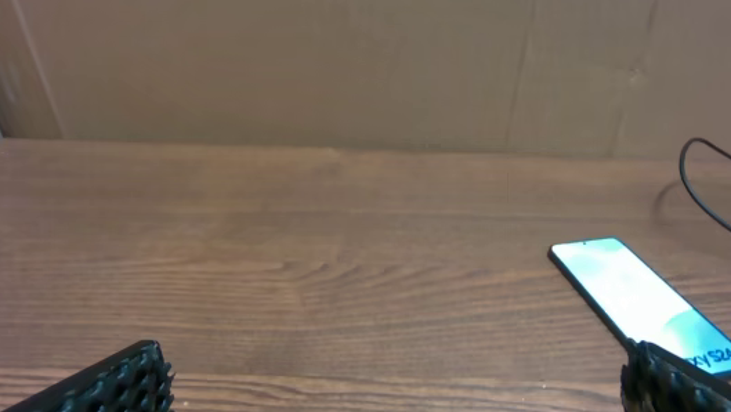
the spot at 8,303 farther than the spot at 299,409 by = 8.6 cm
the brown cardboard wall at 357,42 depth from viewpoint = 55.4 cm
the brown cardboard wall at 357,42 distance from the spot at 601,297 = 39.6 cm
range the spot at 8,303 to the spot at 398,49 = 46.3 cm
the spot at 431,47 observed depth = 54.9 cm
